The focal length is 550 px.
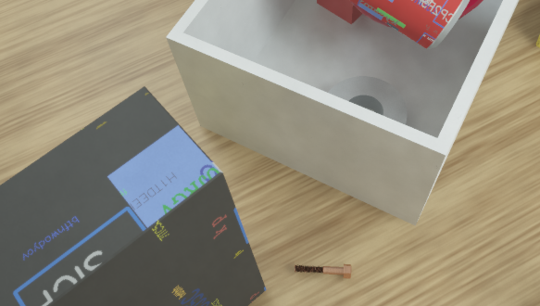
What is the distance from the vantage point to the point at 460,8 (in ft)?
1.225

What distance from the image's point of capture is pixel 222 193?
0.813ft

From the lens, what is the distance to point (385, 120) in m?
0.335

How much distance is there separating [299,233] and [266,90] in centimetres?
12.5

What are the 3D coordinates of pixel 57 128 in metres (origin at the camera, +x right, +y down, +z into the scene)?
(-0.187, -0.022, 0.497)

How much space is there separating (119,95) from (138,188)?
0.967ft

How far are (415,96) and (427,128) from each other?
0.107ft

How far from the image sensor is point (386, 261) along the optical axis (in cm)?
41.6

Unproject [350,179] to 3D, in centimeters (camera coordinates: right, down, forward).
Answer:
(6.1, 2.0, 41.7)

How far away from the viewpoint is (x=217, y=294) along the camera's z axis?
342mm

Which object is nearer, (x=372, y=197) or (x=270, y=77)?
(x=270, y=77)

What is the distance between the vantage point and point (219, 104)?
0.427m

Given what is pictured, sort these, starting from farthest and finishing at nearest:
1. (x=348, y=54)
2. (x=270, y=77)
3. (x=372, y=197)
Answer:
1. (x=348, y=54)
2. (x=372, y=197)
3. (x=270, y=77)

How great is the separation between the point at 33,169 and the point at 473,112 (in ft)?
1.180

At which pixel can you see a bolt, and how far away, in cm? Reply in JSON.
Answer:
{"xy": [326, 270], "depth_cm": 41.0}

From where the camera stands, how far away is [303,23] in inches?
20.67

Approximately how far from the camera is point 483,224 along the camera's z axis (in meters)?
0.423

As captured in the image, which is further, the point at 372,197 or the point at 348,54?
the point at 348,54
